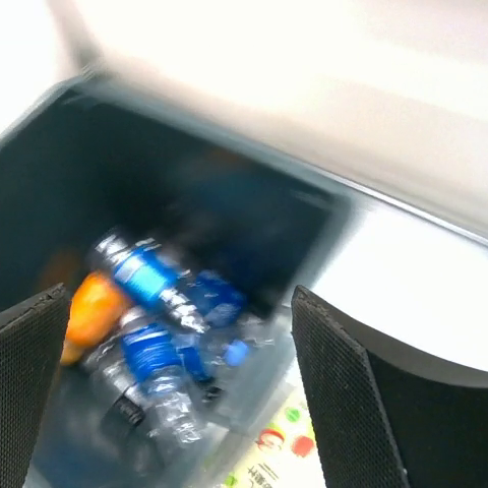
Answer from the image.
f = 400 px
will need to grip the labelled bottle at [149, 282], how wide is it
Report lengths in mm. 59 mm
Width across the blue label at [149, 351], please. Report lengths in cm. 5.8 cm
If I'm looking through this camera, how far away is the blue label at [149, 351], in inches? 18.0 in
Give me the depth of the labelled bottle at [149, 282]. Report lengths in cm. 47.3 cm
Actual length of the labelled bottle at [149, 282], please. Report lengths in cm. 17.4 cm
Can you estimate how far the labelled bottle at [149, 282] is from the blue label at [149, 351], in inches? 3.1 in
